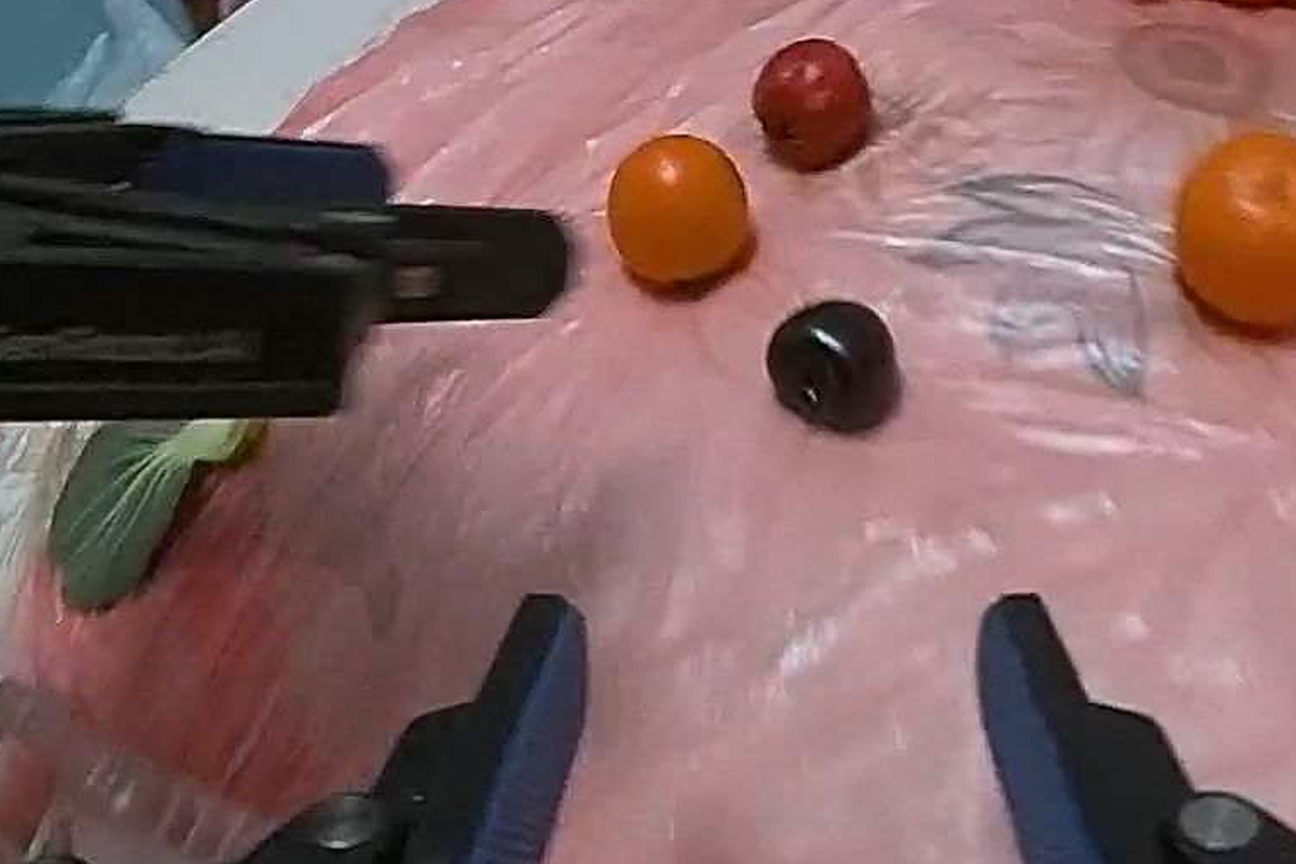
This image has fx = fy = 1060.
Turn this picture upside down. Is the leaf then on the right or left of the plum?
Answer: Right.
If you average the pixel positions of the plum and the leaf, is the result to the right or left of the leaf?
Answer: Right.
